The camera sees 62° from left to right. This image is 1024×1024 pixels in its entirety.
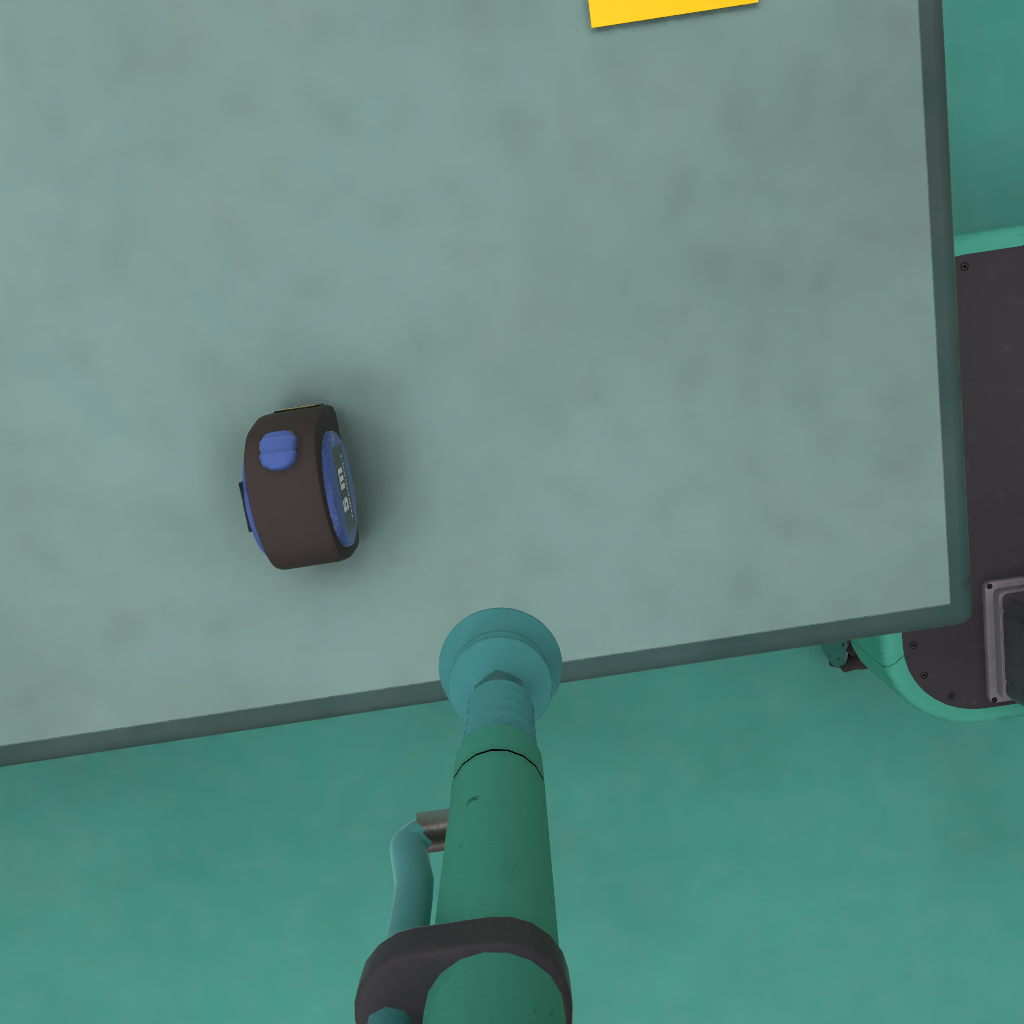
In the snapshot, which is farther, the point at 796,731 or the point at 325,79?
the point at 796,731

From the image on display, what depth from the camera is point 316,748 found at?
4.077 feet

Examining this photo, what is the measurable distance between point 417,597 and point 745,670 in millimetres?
905

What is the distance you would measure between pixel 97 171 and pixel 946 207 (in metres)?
0.399

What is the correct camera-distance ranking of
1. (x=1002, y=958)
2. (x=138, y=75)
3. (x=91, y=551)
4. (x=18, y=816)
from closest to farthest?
(x=138, y=75) < (x=91, y=551) < (x=18, y=816) < (x=1002, y=958)

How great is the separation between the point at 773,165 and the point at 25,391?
37.3 centimetres

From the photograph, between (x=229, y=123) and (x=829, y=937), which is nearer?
(x=229, y=123)

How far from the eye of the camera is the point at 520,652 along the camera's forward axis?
0.212 metres

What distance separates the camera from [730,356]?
418 millimetres

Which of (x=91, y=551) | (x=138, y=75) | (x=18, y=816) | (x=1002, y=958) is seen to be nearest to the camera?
(x=138, y=75)

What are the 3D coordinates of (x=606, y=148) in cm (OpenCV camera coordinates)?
(4.4, -16.9, 39.9)

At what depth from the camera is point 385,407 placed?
41.9 cm

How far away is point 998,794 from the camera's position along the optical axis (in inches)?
50.39

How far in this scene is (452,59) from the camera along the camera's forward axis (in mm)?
390

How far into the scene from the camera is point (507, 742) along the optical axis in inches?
6.48

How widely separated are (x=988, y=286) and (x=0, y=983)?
164.2 cm

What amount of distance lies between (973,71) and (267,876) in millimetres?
1472

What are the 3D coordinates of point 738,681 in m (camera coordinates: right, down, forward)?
(0.328, 0.245, 1.237)

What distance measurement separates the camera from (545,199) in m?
0.402

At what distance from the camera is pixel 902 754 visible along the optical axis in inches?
49.78

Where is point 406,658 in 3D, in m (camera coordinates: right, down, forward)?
(-0.055, 0.076, 0.443)

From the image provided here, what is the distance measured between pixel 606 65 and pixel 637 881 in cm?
119.1

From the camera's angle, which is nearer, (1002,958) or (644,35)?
(644,35)
